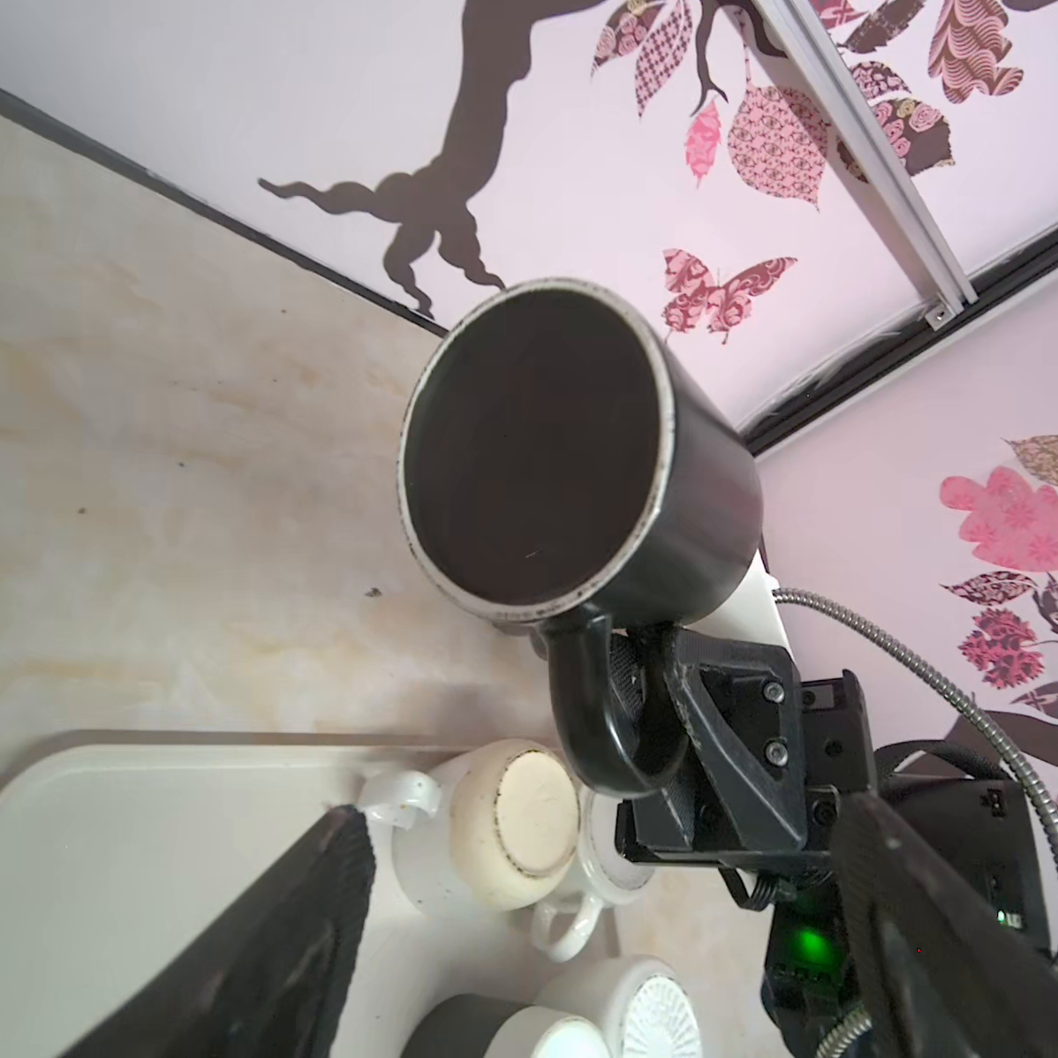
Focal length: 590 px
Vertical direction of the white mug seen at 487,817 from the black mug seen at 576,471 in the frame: down
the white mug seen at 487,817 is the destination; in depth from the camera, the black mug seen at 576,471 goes farther
